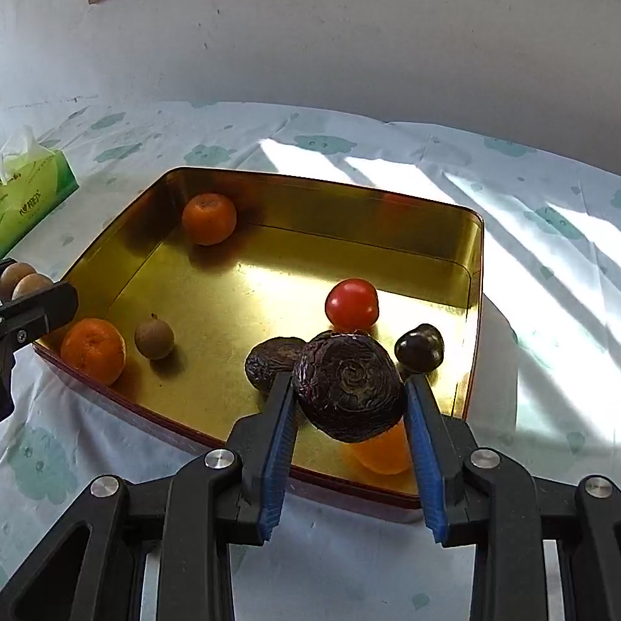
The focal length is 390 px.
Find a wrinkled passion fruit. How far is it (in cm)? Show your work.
Position in the image: (347, 380)
Endpoints: (325, 331), (369, 438)
Size in pixels = √((369 - 325)² + (438 - 331)²) = 116 px
Real size ≈ 3.4 cm
Distance = focal length · real size / size in pixels = 390 · 3.4 / 116 = 11.4 cm
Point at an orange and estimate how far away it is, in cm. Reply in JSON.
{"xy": [94, 345], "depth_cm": 18.2}
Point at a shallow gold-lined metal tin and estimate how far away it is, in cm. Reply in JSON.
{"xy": [305, 234], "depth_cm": 28.9}
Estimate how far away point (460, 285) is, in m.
0.255
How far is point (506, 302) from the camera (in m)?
0.246
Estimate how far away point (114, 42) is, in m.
0.611
